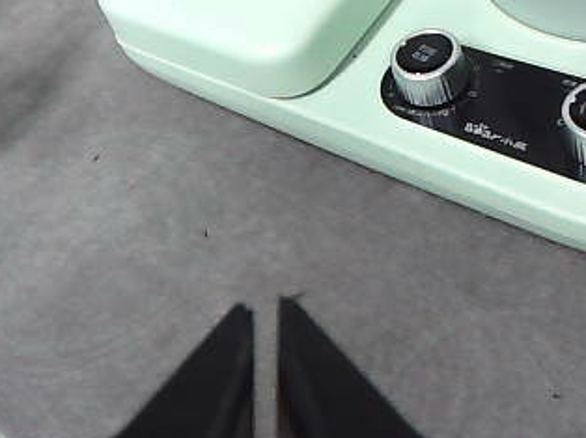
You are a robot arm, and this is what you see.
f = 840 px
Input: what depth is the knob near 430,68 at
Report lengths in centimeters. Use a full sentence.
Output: In camera coordinates, the knob near 430,68 has a depth of 38.9 cm.
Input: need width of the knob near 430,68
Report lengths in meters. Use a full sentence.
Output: To grasp the knob near 430,68, the gripper must open about 0.033 m.
